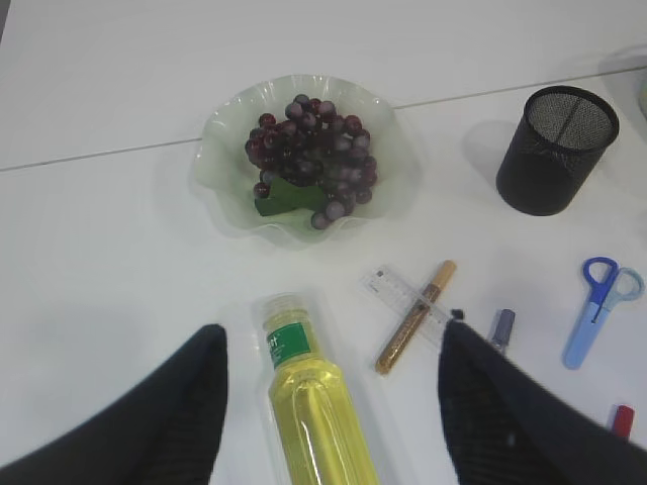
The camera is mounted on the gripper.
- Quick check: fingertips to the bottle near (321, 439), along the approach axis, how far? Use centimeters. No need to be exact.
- 18 cm
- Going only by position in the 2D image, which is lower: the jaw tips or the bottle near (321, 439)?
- the bottle near (321, 439)
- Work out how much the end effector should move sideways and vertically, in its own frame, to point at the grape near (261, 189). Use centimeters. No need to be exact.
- left by 7 cm / down by 7 cm
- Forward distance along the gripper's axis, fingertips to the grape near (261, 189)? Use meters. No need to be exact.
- 0.38 m
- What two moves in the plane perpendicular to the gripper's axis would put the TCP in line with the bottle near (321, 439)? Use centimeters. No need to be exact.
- left by 1 cm / down by 20 cm
